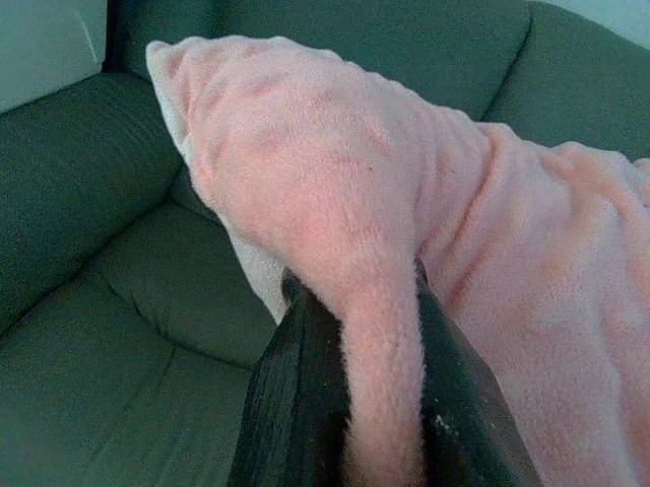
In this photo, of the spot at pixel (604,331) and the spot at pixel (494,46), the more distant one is the spot at pixel (494,46).
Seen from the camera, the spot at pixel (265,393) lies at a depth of 6.3 cm.
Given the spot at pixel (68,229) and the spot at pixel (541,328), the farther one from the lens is the spot at pixel (68,229).
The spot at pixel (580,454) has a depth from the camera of 7.7 cm.
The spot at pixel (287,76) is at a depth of 10.0 cm.
